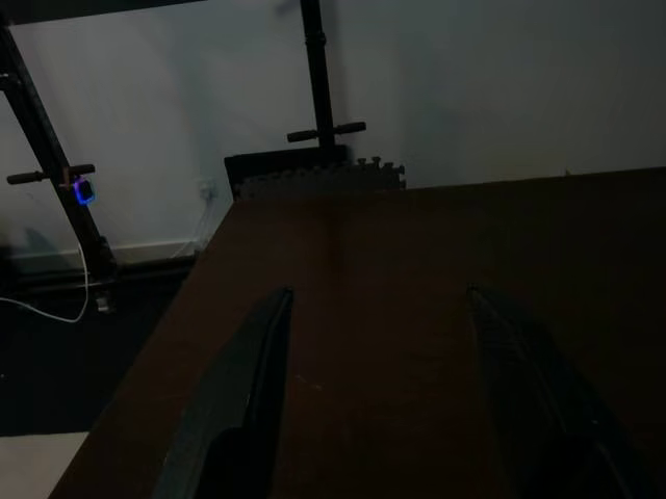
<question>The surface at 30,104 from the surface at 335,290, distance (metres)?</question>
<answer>1.17 metres</answer>
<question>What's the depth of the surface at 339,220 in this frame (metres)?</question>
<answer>0.51 metres</answer>
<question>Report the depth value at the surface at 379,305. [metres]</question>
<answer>0.37 metres</answer>
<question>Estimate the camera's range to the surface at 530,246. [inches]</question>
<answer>17 inches</answer>
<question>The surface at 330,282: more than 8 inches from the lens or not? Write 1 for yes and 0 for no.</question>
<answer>1</answer>
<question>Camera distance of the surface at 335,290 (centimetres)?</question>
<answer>40 centimetres</answer>
